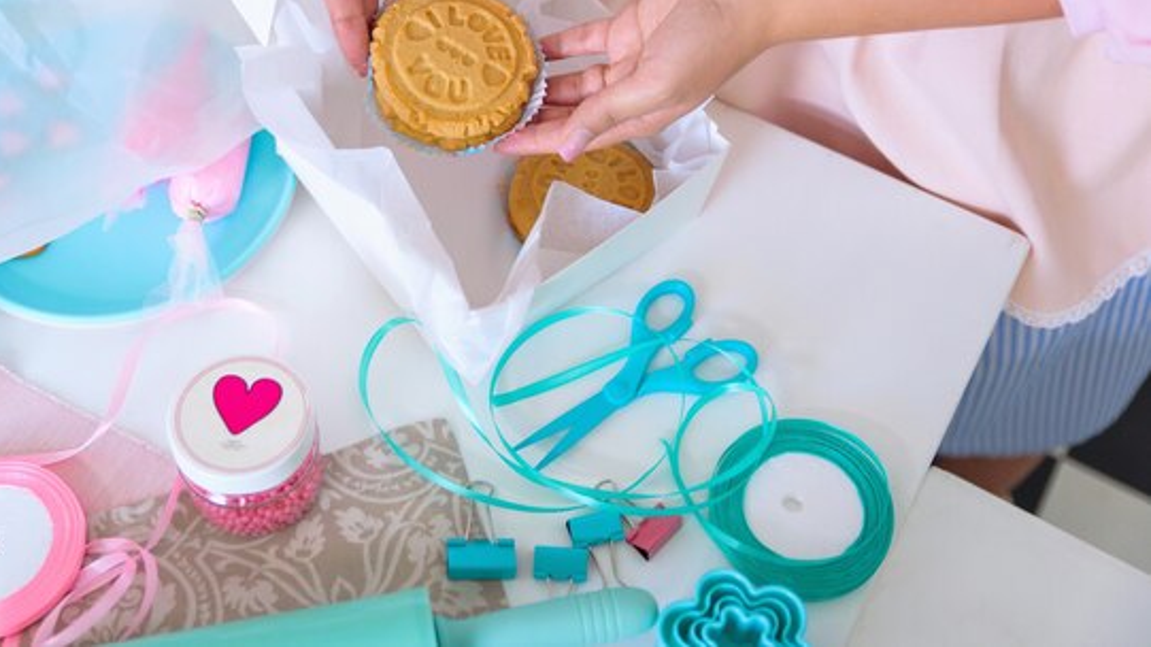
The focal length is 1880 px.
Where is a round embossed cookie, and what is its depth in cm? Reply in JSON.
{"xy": [452, 67], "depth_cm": 81.7}
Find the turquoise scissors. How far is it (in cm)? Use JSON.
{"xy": [647, 375], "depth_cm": 78.6}
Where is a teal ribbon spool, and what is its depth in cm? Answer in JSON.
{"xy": [686, 494], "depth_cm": 75.3}
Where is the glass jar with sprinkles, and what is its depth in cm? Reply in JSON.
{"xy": [247, 445], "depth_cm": 71.1}
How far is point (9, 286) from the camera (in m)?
0.811
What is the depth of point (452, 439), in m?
0.780
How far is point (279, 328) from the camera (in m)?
0.808
